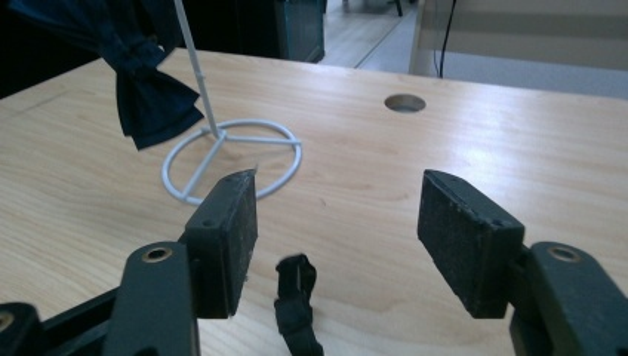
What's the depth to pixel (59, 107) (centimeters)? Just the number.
43.7

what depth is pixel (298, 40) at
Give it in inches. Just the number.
66.8

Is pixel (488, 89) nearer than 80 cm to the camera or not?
Yes.

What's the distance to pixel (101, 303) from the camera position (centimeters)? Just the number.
6.5

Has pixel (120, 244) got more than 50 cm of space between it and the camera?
No.

